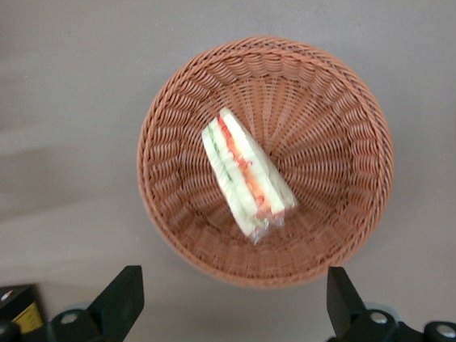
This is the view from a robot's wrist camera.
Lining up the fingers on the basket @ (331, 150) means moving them 10.1 cm to the right and 3.9 cm up.
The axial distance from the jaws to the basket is 23.2 cm.
